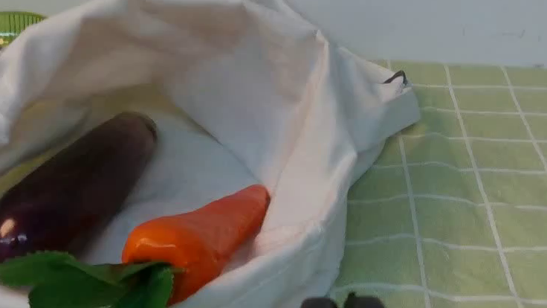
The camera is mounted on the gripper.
The spot at [483, 24] and the spot at [343, 199]: which of them is farther from the lens?
a) the spot at [483, 24]
b) the spot at [343, 199]
Answer:
a)
Guess how far the spot at [54, 114] is from the lens.
a) 21 cm
b) 12 cm
c) 37 cm
Answer:
c)
Estimate, in the real 3D scene, the distance from the spot at [196, 266] to the spot at [54, 114].
a) 28 cm
b) 14 cm
Answer:
b)
